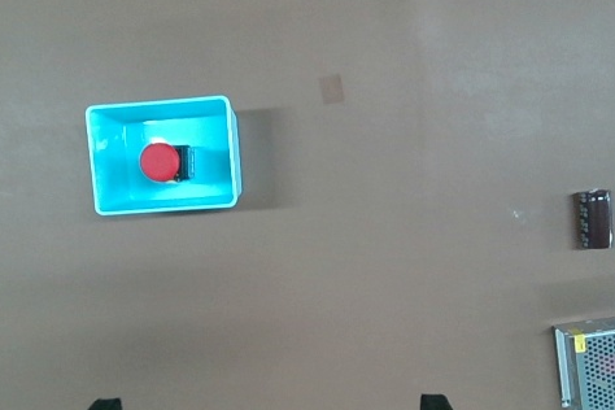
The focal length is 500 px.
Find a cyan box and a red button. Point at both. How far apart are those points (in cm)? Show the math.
Cyan box: pixel (95, 166), depth ≈ 50.4 cm
Red button: pixel (158, 162), depth ≈ 48.4 cm
Gap in the image plane ≈ 7.0 cm
Depth gap = 50.4 - 48.4 = 2.0 cm
Total distance = sqrt(gap in the image plane^2 + depth gap^2) = sqrt(7.0^2 + 2.0^2) = 7.3 cm
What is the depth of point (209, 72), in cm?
55.5
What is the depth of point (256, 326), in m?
0.578
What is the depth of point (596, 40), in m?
0.535
